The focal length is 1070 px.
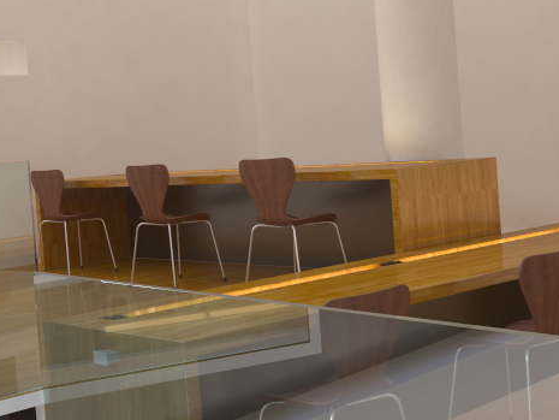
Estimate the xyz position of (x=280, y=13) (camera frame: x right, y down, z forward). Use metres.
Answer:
(0.01, -1.64, 8.89)

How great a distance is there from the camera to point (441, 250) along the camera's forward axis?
4834mm

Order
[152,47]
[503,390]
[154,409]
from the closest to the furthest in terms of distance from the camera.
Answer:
[503,390] < [154,409] < [152,47]

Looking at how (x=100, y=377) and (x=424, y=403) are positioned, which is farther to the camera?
(x=100, y=377)

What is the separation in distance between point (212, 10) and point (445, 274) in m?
5.34

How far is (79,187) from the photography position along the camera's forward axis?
678cm

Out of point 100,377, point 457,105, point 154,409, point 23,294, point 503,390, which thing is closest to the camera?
point 503,390

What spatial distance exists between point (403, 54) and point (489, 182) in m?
0.90

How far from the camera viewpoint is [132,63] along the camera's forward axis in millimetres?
8324

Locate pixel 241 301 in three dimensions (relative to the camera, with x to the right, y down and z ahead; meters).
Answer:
(-0.10, 0.23, 2.66)

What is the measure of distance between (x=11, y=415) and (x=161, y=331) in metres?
1.99

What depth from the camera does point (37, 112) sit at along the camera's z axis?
773 centimetres

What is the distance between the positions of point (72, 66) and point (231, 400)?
5.62 m

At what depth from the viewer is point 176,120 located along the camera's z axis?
340 inches

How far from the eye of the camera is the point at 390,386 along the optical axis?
228 centimetres

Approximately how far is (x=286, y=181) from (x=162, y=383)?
2.24 meters

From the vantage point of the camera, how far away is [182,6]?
867 centimetres

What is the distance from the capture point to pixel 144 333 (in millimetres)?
3028

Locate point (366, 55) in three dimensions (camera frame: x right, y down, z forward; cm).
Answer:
(66, -119, 827)

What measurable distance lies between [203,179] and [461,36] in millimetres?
2661

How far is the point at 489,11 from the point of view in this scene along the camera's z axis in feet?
24.4

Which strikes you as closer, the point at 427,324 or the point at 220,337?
the point at 427,324
